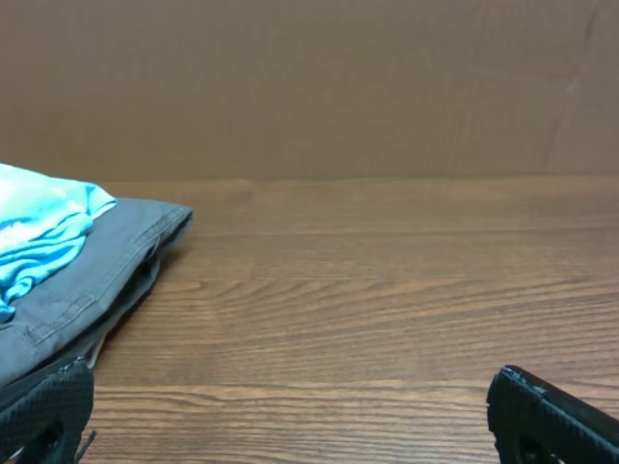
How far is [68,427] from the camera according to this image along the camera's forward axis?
0.277 feet

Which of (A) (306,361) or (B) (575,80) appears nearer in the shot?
(A) (306,361)

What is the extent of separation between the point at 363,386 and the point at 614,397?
0.563ft

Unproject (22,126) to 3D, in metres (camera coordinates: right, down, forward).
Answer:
(-0.399, -0.146, 0.564)

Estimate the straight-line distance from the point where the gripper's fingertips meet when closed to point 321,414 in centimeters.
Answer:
20.3

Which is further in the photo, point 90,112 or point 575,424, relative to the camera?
point 90,112

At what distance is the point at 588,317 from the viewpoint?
0.363m

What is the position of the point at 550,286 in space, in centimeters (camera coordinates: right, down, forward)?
(22.6, 5.2, 40.0)

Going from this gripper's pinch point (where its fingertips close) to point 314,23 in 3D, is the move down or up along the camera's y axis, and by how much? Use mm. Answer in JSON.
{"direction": "up", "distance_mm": 287}

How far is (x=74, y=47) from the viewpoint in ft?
1.678

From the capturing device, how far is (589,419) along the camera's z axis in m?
0.069

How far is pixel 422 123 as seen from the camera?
22.80 inches

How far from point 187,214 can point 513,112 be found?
1.493 feet

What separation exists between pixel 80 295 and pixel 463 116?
512 mm

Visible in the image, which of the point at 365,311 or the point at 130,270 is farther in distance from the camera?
the point at 365,311

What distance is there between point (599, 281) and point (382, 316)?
220 mm

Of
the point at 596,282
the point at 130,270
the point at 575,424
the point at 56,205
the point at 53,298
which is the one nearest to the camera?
the point at 575,424

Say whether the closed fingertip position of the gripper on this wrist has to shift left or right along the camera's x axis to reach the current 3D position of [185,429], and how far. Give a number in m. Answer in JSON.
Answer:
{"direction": "left", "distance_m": 0.076}

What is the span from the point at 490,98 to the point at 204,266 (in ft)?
1.419

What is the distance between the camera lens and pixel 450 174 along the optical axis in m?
0.622

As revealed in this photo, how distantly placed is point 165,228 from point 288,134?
26.3 cm

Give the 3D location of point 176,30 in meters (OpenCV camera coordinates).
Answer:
(-0.164, -0.247, 0.506)

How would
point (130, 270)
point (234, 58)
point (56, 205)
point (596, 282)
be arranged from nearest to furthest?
1. point (130, 270)
2. point (56, 205)
3. point (596, 282)
4. point (234, 58)

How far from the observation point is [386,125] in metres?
0.579

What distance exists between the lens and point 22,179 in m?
0.369

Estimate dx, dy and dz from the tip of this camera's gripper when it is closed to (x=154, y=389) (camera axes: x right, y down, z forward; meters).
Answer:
(-0.106, 0.078, 0.197)

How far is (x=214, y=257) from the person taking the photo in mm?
440
